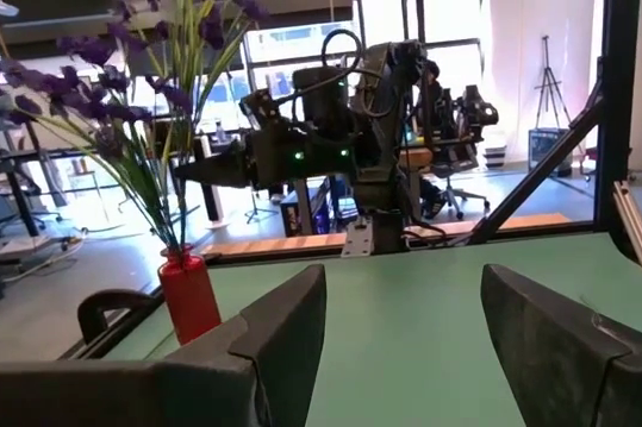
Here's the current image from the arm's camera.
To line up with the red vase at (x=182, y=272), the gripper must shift left.
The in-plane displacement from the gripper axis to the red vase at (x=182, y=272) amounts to 217 mm to the left and 148 mm down.
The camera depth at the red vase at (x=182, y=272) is 425 mm.
